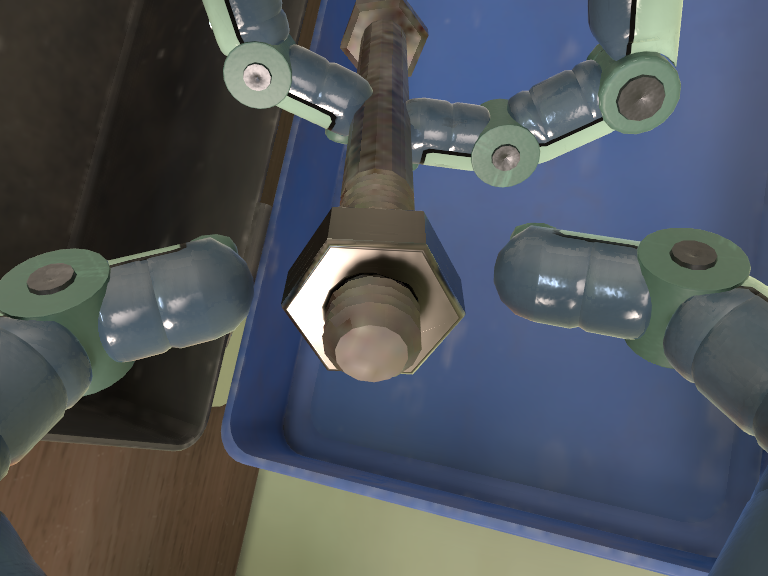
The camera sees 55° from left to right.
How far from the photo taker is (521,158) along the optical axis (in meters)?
0.121

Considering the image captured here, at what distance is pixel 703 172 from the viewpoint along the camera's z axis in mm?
308

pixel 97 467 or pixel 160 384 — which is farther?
pixel 97 467

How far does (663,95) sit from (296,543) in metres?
0.418

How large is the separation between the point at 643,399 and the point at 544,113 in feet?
0.689

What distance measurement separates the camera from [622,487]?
11.52 inches

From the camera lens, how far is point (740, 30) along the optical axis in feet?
1.033

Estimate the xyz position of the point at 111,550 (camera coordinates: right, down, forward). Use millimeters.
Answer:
(-153, 148, 412)

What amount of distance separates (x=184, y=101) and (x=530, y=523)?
24.9 cm

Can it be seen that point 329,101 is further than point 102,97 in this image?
No

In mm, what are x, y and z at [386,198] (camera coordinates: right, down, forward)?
(0, -11, 89)

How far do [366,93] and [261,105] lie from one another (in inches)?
0.66

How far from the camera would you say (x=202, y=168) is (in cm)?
33.8

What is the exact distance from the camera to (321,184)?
348mm

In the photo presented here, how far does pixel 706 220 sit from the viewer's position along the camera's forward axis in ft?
0.995

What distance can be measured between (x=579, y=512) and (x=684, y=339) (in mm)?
246

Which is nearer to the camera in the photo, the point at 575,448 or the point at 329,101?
the point at 329,101

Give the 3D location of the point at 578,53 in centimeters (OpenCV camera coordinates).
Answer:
(9.0, -10.8, 33.8)

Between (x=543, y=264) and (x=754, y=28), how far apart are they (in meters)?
0.298

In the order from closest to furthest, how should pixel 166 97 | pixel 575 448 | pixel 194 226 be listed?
pixel 575 448
pixel 194 226
pixel 166 97

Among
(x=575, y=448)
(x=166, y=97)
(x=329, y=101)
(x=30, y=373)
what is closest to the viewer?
(x=30, y=373)

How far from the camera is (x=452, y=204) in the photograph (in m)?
0.344

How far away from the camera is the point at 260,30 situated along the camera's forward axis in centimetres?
10.9
